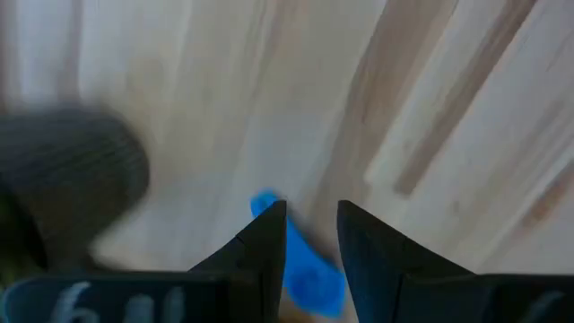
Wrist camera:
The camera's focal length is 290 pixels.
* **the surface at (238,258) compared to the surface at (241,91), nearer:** the surface at (238,258)
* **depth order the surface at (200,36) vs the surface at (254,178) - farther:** the surface at (254,178)
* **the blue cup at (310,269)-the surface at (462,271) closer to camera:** the surface at (462,271)
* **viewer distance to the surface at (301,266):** 10.5 in
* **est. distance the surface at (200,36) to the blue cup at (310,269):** 8.7 in
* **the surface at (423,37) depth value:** 8.0 in
